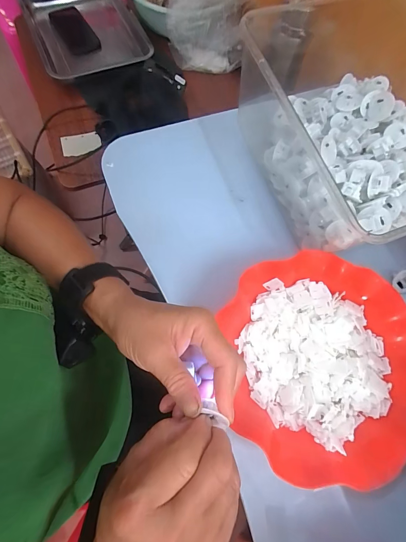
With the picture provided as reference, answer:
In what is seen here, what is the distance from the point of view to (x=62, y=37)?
2.438ft

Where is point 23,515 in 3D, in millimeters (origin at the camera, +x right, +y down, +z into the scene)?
(-125, 170, 200)

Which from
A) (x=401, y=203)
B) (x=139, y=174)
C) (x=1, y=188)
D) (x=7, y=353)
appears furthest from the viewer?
(x=139, y=174)

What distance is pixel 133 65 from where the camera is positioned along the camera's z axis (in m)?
0.661

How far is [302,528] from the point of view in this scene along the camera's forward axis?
0.309 m

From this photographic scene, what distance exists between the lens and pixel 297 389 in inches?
13.23

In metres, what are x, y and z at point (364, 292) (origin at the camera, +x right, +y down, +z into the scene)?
(0.190, 0.025, 0.351)

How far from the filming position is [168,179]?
1.429 ft

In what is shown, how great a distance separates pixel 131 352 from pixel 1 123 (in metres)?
1.014

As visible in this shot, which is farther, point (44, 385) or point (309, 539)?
point (309, 539)

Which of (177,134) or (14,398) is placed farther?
(177,134)

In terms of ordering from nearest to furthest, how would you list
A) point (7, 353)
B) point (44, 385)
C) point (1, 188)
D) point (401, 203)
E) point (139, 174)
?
1. point (7, 353)
2. point (44, 385)
3. point (1, 188)
4. point (401, 203)
5. point (139, 174)

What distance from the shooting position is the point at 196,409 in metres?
0.204

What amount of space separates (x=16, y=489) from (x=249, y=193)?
404 mm

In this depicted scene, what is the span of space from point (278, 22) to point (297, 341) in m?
0.577

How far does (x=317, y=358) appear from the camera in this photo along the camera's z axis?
34.3 cm

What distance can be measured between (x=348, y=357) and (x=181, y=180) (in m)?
0.324

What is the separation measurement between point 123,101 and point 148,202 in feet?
1.226

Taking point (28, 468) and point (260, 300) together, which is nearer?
point (28, 468)

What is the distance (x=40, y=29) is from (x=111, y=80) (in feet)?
0.978

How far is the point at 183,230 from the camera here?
0.418 m

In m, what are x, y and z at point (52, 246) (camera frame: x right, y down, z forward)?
(-0.154, -0.024, 0.291)

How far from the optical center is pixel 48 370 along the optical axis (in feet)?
0.827
